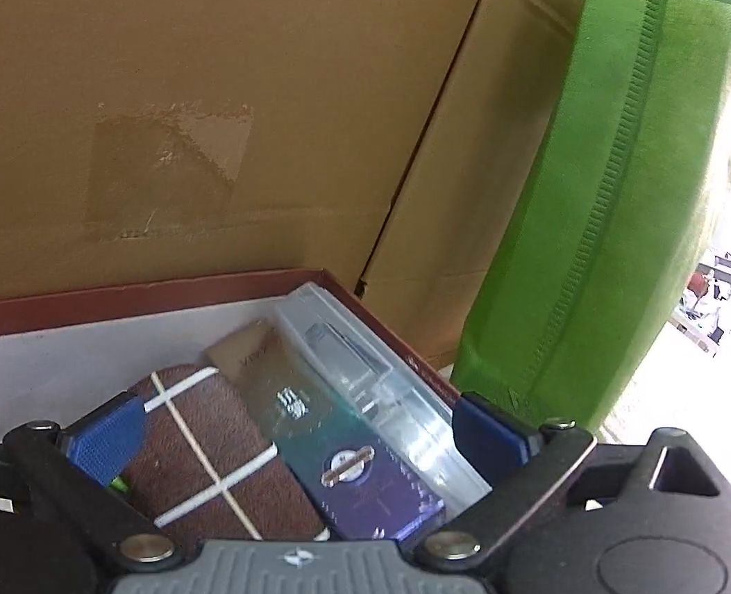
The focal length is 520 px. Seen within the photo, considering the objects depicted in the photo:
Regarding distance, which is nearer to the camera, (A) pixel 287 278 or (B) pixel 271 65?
(B) pixel 271 65

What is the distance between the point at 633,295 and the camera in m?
0.277

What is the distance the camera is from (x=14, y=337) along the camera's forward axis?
180mm

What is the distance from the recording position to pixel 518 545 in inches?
2.48

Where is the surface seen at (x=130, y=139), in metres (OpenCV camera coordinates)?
(-0.087, -0.059, 0.173)

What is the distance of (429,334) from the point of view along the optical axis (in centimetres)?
46.6

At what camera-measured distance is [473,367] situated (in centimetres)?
36.6

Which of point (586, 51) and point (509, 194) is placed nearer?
point (586, 51)

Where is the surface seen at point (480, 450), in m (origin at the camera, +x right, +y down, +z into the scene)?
(0.028, 0.037, 0.120)

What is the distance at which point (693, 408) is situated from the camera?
598mm

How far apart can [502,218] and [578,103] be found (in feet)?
0.508

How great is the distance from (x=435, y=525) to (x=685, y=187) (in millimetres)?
222

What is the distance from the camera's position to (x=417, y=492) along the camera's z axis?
19.4cm

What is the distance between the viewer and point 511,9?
27.5cm

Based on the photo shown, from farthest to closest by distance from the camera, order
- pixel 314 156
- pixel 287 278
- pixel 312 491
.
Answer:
pixel 287 278
pixel 314 156
pixel 312 491

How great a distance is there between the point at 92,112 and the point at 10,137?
32mm

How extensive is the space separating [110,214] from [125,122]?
0.040 metres

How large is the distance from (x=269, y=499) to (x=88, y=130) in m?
0.152

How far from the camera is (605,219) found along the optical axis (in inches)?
11.26

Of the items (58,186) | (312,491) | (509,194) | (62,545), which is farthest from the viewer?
(509,194)

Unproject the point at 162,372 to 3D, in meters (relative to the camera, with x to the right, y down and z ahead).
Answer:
(-0.078, 0.030, 0.188)

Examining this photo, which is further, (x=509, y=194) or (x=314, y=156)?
(x=509, y=194)

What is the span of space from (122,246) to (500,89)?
255mm
